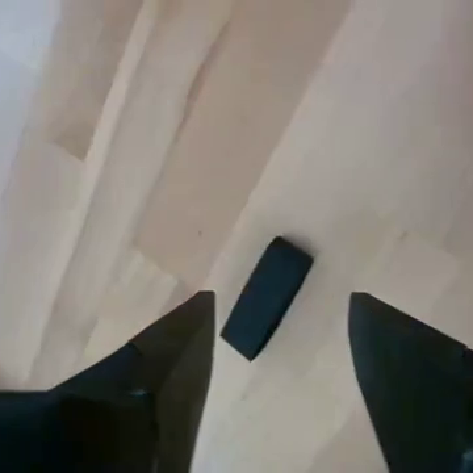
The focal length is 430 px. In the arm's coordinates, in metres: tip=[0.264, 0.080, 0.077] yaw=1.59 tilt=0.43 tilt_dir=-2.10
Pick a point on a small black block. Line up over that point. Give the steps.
Small black block: pixel (267, 296)
Spot straight below the gripper: (329, 259)
Gap right in the image ≈ -0.026 m
Gap up in the image ≈ -0.016 m
Image right, in the arm's axes = (cos(yaw), sin(yaw)) = (cos(1.59), sin(1.59)) = (-0.019, 1.000)
Image up, in the arm's axes = (-sin(yaw), cos(yaw)) = (-1.000, -0.019)
Move = gap right × image right + gap up × image up = -0.026 × (-0.019, 1.000) + (-0.016) × (-1.000, -0.019) = (0.016, -0.026) m
Target = tip + move = (0.264, 0.080) + (0.016, -0.026) = (0.280, 0.054) m
Length of the move = √(0.016² + (-0.026)²) = 0.031 m
Already lined up (within 0.02 m)? 0.031 ≥ 0.02, so no
